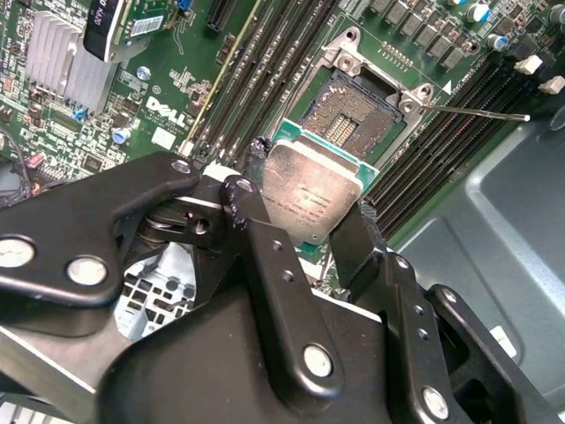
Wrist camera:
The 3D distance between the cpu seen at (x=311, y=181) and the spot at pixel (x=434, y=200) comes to one hundred fifty-one millimetres.
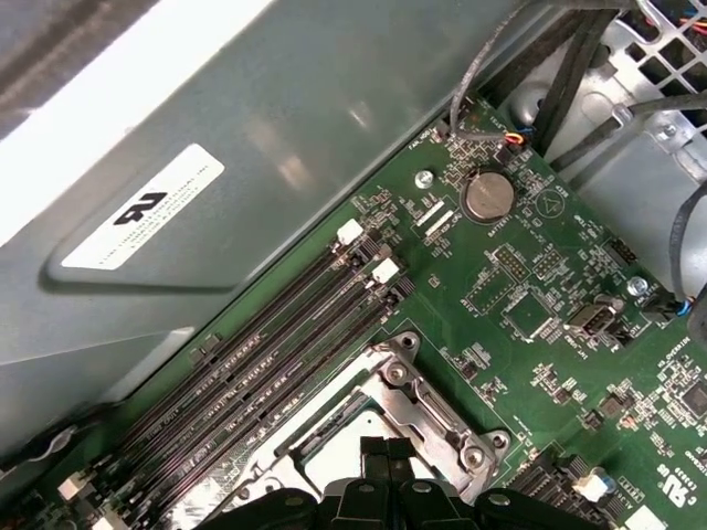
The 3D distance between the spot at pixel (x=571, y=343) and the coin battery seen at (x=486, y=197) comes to seventy-two millimetres.
